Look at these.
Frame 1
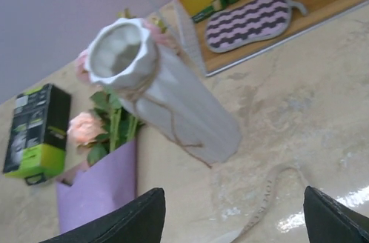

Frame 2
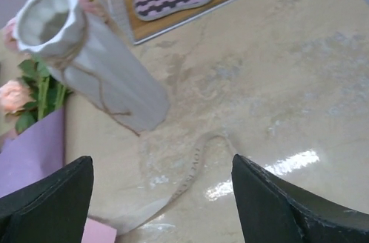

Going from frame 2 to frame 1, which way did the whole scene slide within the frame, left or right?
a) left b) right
b
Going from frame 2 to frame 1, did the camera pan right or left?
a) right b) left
b
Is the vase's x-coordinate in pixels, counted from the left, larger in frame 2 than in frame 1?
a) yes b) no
b
